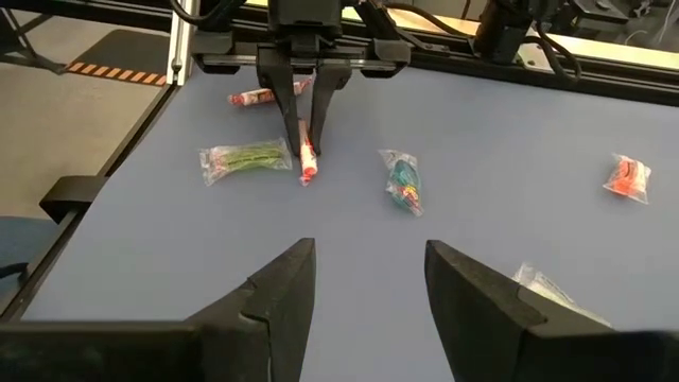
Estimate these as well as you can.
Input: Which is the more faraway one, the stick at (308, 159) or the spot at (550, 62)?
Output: the spot at (550, 62)
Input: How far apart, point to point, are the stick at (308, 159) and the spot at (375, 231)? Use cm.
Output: ~8.3 cm
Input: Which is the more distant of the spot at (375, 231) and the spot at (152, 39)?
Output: the spot at (152, 39)
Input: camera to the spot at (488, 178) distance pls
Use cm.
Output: ~31.3 cm
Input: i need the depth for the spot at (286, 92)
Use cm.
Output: ~28.3 cm
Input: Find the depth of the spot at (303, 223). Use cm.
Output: ~25.9 cm
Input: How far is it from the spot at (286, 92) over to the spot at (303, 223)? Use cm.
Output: ~10.9 cm
